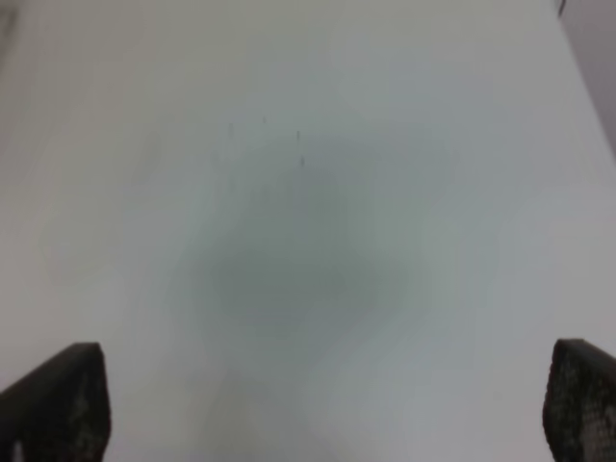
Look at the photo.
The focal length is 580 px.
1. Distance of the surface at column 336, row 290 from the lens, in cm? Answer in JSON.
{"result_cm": 43.3}
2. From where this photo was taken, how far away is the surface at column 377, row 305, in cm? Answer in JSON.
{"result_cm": 42.7}
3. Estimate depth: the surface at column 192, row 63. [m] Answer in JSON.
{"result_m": 0.581}
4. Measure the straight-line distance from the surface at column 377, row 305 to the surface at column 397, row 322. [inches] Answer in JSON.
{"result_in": 0.7}
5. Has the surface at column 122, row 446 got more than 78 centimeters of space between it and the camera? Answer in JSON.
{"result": false}
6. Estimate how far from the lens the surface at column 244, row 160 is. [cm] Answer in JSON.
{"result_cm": 50.7}
